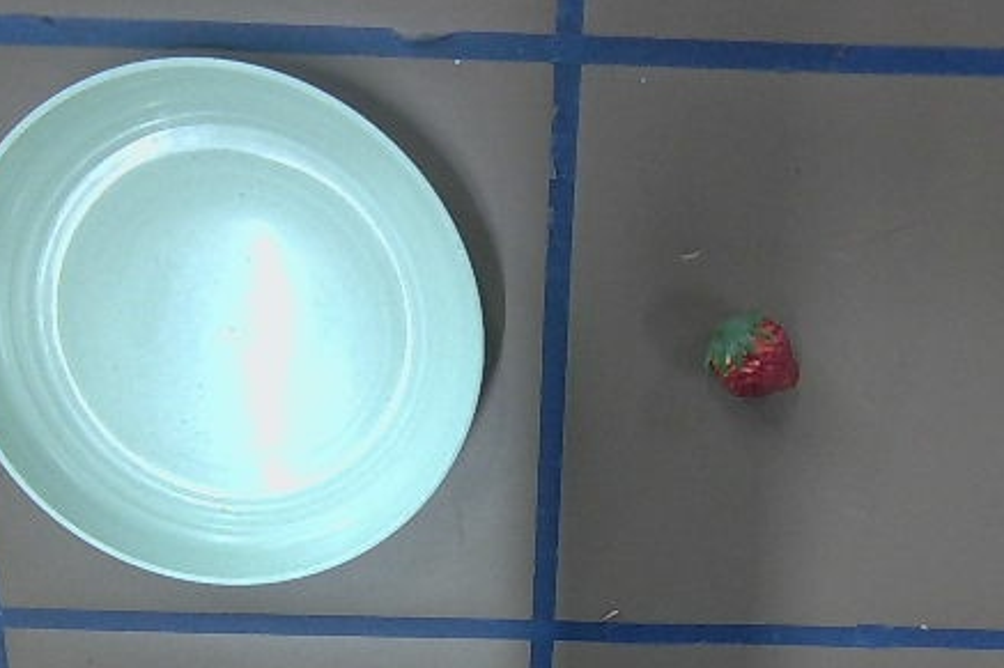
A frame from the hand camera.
Q: what is distance between the plate near (217, 340) and the strawberry near (752, 359)
Measure in inches. Return JSON.
A: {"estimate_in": 8.2}
Q: From where this photo was taken, how far away is the plate (inches)? Return JSON.
A: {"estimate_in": 16.6}
Q: How wide is the strawberry near (752, 359), for grasping purposes (inches)? Return JSON.
A: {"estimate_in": 1.3}
Q: In this picture, how far from the camera is the strawberry near (752, 359) (inches)? Return JSON.
A: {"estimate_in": 16.0}
